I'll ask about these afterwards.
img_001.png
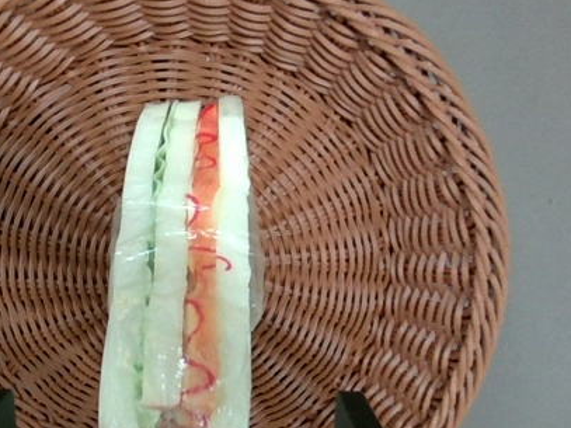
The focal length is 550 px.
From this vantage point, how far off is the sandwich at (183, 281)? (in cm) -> 19.2 centimetres
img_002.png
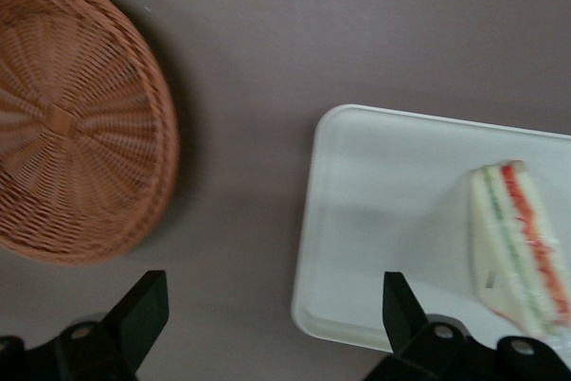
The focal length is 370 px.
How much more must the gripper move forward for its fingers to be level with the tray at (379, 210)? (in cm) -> 21.1 centimetres
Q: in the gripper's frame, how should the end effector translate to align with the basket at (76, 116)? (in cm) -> Left by 22.9 centimetres, up by 5.9 centimetres
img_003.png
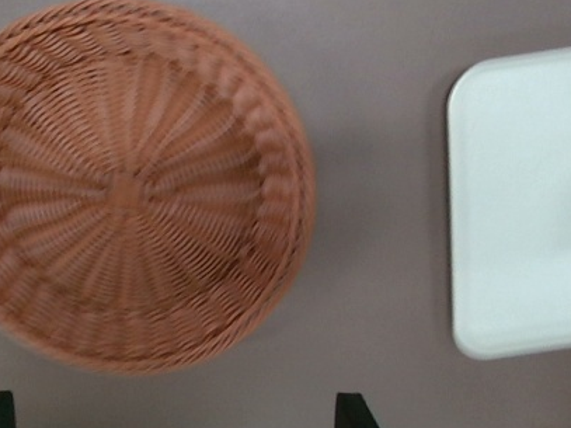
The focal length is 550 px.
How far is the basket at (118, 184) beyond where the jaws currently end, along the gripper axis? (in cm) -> 29.9 centimetres
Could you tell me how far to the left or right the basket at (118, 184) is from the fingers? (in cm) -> Left by 7.0 centimetres
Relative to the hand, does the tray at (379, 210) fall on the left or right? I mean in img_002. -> Right
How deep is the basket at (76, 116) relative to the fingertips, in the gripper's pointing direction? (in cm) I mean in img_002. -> 23.7 centimetres
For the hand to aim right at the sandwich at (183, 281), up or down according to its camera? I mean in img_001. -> Up
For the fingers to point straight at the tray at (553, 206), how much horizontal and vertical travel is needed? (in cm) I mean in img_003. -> Right by 30.6 centimetres, up by 1.7 centimetres
